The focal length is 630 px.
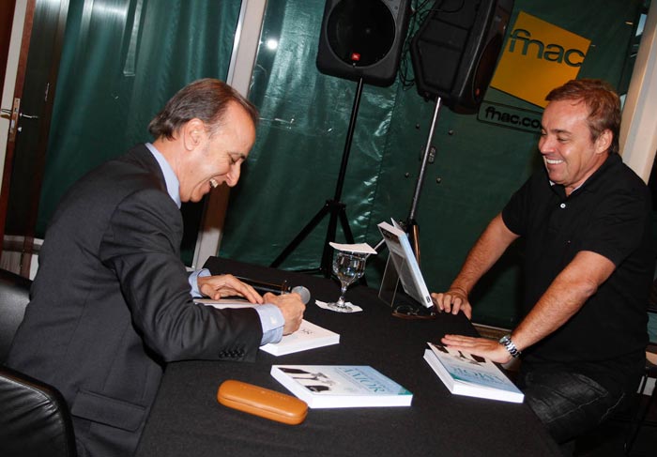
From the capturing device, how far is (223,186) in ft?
14.8

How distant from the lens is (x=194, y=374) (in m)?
1.33

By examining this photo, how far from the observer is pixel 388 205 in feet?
15.7

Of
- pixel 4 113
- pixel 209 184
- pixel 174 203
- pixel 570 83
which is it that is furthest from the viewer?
pixel 4 113

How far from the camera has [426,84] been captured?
4.27 m

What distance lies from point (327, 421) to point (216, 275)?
35.7 inches

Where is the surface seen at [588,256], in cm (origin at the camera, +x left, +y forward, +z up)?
(-84, 203, -9)

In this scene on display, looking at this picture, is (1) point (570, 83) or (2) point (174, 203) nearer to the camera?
(2) point (174, 203)

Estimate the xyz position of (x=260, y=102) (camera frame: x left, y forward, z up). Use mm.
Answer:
(493, 4555, 911)

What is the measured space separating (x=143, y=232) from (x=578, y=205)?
5.22 ft

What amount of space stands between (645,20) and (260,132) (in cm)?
297

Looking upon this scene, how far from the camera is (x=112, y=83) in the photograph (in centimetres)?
429

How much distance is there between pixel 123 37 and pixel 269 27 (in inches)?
39.5

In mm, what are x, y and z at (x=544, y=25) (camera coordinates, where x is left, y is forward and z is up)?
(-1605, 4664, 1504)

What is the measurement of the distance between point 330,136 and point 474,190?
118cm

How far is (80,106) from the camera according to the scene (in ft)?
14.0

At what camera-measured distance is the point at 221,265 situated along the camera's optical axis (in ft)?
7.60

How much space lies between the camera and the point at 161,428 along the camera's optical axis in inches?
42.3

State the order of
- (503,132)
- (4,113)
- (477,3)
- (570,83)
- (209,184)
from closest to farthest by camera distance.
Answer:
(209,184) → (570,83) → (4,113) → (477,3) → (503,132)

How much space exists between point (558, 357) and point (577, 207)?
0.54 metres

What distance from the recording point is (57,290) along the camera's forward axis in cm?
148

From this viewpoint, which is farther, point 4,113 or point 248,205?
point 248,205
